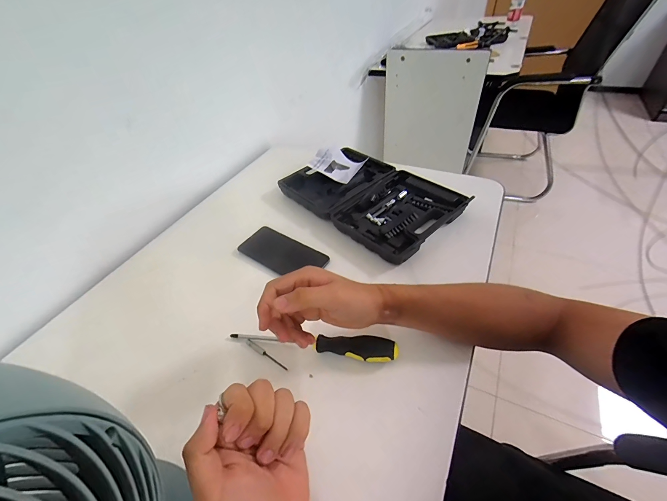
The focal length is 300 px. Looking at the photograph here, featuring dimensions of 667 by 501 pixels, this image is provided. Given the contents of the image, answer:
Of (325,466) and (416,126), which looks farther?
(416,126)

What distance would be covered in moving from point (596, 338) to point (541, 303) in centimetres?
6.0

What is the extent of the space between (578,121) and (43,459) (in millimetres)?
1974

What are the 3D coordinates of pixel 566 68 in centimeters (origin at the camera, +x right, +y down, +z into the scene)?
(122.2, -95.3, 157.9)

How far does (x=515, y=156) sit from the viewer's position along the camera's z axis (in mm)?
1995

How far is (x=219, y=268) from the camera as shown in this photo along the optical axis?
541mm

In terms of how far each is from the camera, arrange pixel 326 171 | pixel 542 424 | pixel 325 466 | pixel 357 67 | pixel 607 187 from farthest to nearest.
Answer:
pixel 607 187
pixel 357 67
pixel 542 424
pixel 326 171
pixel 325 466

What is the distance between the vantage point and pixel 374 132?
140.4cm

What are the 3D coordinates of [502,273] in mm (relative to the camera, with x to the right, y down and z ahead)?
(747, 100, 1337)

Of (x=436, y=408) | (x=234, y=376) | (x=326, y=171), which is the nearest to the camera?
(x=436, y=408)

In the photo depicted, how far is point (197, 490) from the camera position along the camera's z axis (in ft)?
0.68

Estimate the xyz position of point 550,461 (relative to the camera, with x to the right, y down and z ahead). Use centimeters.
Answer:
(39.2, 38.1, 54.5)

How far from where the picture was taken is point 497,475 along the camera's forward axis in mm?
494

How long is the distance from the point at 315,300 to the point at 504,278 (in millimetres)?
1305

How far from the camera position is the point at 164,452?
306 millimetres

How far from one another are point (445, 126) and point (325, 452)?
1.30 m

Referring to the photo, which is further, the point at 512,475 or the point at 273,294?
the point at 512,475

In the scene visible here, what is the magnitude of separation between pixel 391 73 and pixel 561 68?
40.27 inches

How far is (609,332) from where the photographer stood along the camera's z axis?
32.2cm

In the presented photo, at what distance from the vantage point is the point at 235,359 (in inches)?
16.05

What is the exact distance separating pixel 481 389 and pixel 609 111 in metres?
1.79

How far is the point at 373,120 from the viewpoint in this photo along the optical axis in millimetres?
1378

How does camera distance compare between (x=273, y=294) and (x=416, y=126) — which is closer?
(x=273, y=294)
